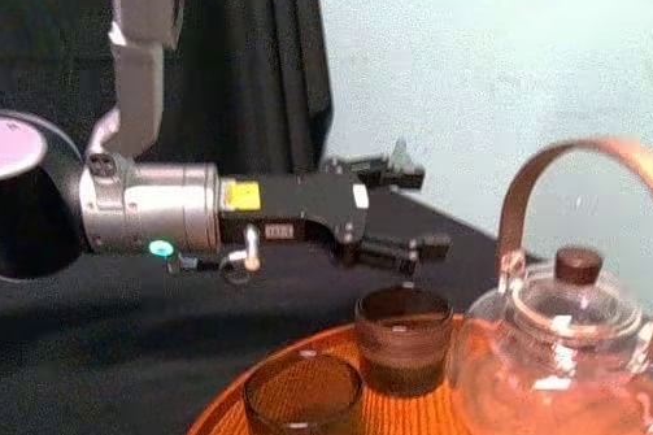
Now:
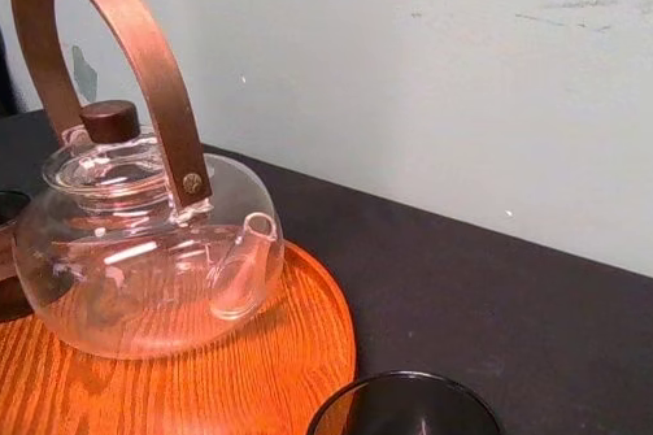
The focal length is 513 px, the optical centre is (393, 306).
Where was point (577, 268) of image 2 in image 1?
out of view
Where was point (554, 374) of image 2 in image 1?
out of view
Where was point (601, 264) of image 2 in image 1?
out of view
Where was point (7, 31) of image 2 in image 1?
[340, 118]
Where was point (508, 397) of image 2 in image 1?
out of view
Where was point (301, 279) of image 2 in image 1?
out of view
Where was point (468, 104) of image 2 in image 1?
out of view
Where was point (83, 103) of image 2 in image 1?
hidden
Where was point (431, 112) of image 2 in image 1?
out of view
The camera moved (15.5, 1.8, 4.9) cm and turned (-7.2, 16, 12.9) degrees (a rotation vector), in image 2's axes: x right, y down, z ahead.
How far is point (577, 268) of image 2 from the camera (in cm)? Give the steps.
Match in image 1: out of view, so can't triangulate
Depth: about 34.5 cm
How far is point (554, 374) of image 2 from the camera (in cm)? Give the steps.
Match in image 1: out of view, so can't triangulate
Depth: about 26.4 cm
